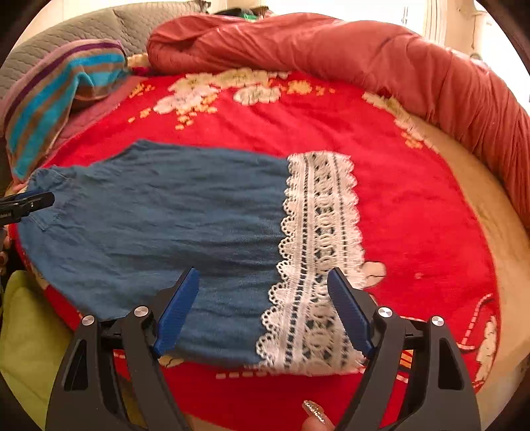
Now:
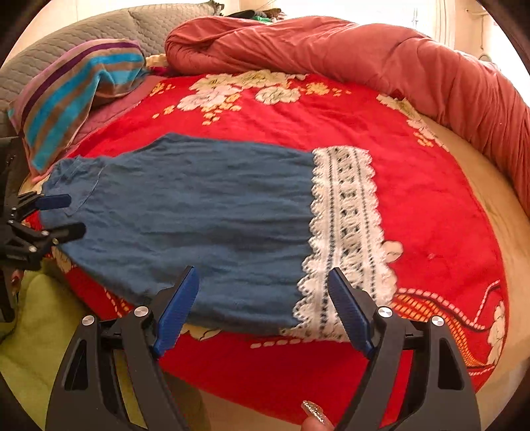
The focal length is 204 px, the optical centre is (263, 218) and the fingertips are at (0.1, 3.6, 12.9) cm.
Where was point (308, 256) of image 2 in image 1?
[275, 284]
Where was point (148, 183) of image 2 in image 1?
[115, 196]
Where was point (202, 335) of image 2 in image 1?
[168, 362]
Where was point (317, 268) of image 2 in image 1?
[285, 298]
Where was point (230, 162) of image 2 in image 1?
[198, 172]
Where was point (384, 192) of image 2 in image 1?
[367, 203]
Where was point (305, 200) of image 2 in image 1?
[276, 217]
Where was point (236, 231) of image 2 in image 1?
[198, 254]
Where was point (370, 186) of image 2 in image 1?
[350, 198]
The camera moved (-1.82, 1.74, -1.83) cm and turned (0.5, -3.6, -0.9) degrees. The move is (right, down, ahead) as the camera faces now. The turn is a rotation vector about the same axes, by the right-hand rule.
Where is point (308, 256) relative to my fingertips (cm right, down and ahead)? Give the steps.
In image 1: (275, 284)
Lens distortion: small
Corrected for the turn = (275, 284) rotated by (-0.5, 3.6, 0.9) degrees = (287, 287)
Disparity in y = 287 - 256 = 31 px
Pixels from centre = 287 - 218 = 69 px
Depth = (focal length · move down - pixels from centre · move ahead) / disparity = (204 · 1.74 - 69 · (-1.83)) / 31 = (354.96 - (-126.27)) / 31 = 481.23 / 31 = 15.5 cm
Right of the camera ≈ 3.6 cm
Down from the camera ≈ 3.0 cm
Offset = (right, down, depth) - fingertips = (3.6, 3.0, 15.5) - (0.1, 3.6, 12.9) = (3.5, -0.6, 2.6) cm
If I closed now, would that point be between the fingertips? no
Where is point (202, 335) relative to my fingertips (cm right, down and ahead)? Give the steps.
In image 1: (168, 362)
Lens distortion: too large to triangulate
Estimated depth ≈ 12.9 cm
Right of the camera ≈ -4.5 cm
Down from the camera ≈ 8.7 cm
Offset = (right, down, depth) - fingertips = (-4.5, 8.7, 12.9) - (0.1, 3.6, 12.9) = (-4.6, 5.1, 0.0) cm
If I closed now, would that point be between the fingertips? no
